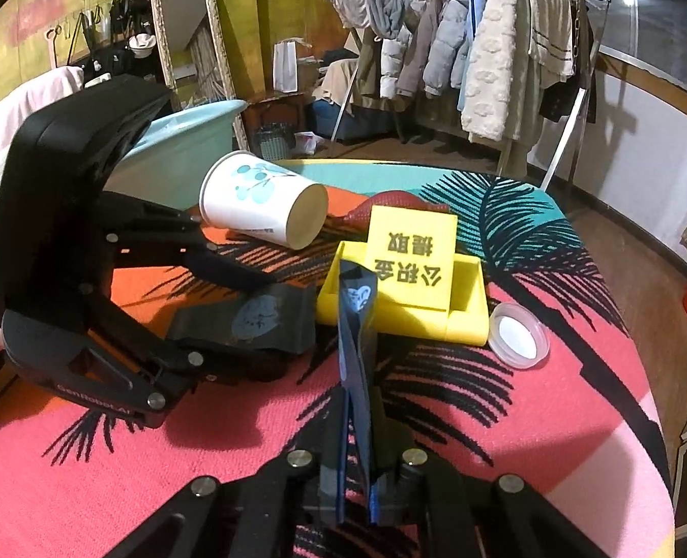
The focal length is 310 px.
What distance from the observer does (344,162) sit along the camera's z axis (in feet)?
1.271

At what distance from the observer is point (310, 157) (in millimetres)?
1947

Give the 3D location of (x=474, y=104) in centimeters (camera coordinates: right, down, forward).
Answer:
(37.8, -53.4, 76.9)

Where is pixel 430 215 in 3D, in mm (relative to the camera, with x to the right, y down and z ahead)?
(49, -36, 169)

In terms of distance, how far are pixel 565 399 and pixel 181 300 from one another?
25.8 centimetres

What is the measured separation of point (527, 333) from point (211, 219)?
0.794 feet

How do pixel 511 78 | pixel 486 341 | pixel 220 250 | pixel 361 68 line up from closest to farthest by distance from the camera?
pixel 486 341 < pixel 220 250 < pixel 511 78 < pixel 361 68

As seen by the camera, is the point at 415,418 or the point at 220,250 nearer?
the point at 415,418

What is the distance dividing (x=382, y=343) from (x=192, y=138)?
0.833 feet

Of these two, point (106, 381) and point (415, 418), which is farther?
point (415, 418)

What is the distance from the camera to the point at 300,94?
6.285 ft

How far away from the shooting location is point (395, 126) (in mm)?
2200

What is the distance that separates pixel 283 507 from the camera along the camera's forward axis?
5.6 cm

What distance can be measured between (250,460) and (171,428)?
0.050 meters

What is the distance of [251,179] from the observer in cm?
21.5

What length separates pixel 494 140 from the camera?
0.776m

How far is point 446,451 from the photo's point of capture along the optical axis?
0.120 metres

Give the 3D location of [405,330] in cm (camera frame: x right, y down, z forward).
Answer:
(3.3, 2.7, 16.5)

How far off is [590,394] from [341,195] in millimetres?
276

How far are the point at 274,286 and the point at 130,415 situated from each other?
11.2 centimetres

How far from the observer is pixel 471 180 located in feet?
1.133

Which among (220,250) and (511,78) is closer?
(220,250)

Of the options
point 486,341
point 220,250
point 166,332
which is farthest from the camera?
point 220,250
